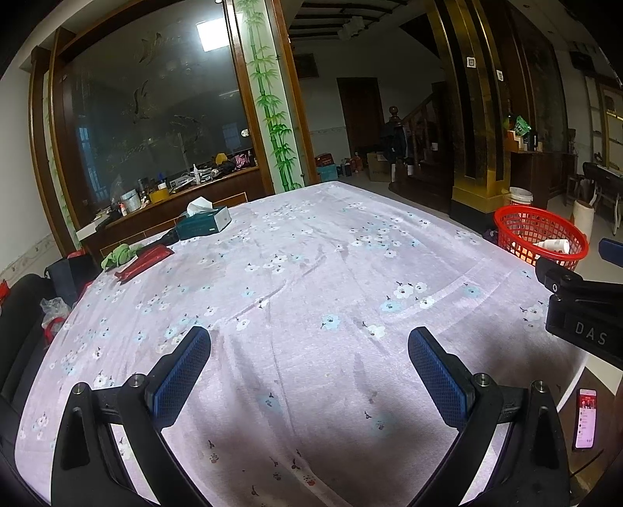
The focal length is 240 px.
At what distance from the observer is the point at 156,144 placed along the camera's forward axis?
104.0cm

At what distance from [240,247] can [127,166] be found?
1.19m

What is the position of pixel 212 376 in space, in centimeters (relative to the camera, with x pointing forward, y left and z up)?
(20.6, 10.1, -12.5)

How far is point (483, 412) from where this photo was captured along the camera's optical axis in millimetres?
45

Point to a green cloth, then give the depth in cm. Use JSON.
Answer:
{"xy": [118, 256], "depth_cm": 55.7}

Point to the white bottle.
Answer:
[555, 245]

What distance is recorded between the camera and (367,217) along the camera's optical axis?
19.83 inches

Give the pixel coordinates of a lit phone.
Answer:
(586, 418)

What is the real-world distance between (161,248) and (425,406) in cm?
66.2

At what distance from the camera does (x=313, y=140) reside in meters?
4.39

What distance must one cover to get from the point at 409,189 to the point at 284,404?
124.70 inches

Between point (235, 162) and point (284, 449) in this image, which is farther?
point (235, 162)

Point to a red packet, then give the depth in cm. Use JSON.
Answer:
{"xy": [145, 261], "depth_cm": 50.5}

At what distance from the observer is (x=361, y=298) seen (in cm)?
27.6

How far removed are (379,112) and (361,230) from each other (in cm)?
506.8

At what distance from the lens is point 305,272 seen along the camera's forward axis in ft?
1.16

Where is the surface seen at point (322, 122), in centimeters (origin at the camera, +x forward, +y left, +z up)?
(428.6, -21.2, 262.1)

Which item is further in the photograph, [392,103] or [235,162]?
[392,103]

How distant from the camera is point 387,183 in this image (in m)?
3.53

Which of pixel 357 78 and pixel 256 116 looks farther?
pixel 357 78

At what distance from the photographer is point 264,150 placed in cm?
114.3

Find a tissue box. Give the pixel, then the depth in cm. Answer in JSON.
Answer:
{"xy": [204, 222], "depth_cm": 59.3}

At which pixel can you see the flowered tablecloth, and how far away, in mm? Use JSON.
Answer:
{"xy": [295, 273], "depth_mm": 355}
